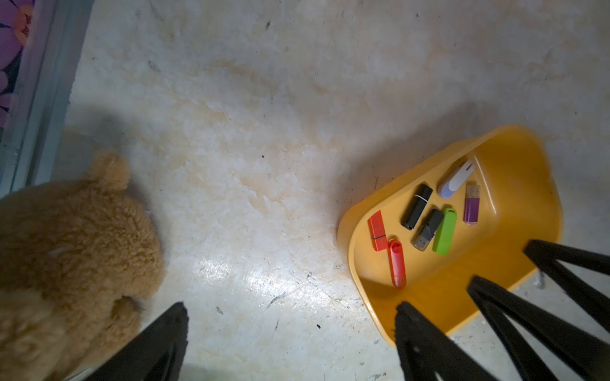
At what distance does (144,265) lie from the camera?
0.656 feet

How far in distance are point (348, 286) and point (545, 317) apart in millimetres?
184

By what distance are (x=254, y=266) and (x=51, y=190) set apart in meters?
0.187

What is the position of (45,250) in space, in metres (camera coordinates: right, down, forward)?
(-0.165, 0.036, 0.140)

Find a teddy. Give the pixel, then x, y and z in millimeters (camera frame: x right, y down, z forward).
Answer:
[65,237], at (-164, 30, 151)

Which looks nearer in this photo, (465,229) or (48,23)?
(48,23)

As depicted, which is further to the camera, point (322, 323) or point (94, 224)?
point (322, 323)

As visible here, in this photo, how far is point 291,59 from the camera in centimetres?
24.1

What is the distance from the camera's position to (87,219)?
0.544ft

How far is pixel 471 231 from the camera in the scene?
0.294m

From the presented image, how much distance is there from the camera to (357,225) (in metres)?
0.200

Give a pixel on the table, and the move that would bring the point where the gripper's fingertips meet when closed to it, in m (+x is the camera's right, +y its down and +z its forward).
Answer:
(264, 132), offset (-0.037, -0.114, 0.149)

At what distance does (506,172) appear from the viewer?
10.03 inches

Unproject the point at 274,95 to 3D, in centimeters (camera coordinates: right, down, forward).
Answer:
(-2.5, -10.2, 24.2)

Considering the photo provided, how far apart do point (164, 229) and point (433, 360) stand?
255 mm

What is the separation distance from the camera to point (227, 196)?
0.245 metres

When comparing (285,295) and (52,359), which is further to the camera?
(285,295)

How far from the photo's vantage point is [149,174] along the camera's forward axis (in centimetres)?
23.1

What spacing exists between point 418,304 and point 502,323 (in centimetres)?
16.1
